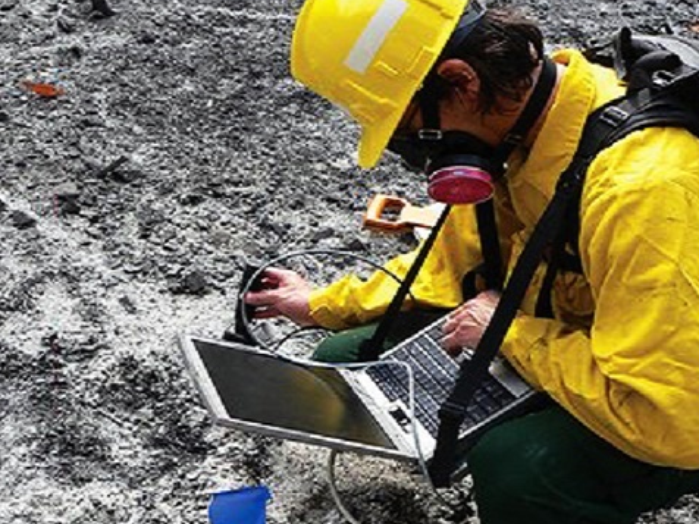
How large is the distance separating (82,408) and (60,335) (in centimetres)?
39

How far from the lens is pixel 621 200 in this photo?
272cm

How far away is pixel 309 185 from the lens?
5184mm

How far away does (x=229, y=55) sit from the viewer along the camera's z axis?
6.06 meters

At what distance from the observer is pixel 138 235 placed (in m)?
4.84

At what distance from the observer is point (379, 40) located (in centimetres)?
300

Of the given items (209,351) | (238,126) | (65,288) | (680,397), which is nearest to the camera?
(680,397)

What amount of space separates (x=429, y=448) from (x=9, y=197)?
241 cm

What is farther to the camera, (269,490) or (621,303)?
(269,490)

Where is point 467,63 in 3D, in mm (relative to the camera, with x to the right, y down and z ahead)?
(278, -468, 2997)

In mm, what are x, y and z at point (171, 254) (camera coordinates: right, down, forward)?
(-678, -28, 4748)

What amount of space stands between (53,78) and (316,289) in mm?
2419

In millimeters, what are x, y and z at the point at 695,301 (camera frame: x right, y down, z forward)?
(722, 83, 2681)

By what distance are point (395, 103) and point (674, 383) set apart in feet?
3.00

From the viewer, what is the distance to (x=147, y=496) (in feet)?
12.2

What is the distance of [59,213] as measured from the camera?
4.92 metres

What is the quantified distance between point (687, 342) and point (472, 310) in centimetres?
73

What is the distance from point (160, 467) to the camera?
3.83 metres

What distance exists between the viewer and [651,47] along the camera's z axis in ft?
10.1

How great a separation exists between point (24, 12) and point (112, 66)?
750 mm

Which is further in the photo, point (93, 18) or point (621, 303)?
point (93, 18)

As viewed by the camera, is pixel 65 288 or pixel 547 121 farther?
pixel 65 288

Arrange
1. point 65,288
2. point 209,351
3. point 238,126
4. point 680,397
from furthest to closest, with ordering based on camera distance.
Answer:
point 238,126 > point 65,288 > point 209,351 > point 680,397
